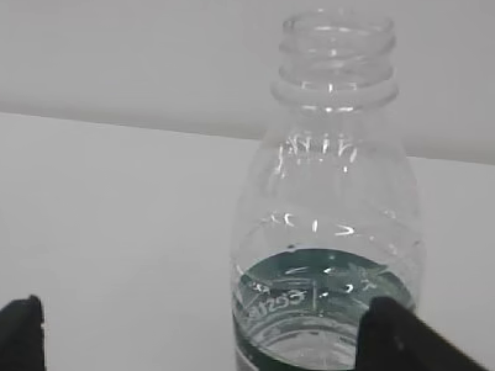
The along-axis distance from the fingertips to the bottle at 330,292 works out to 5 centimetres.
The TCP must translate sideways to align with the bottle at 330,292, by 4 centimetres to the right.
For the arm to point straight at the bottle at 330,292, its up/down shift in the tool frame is 3 centimetres down.
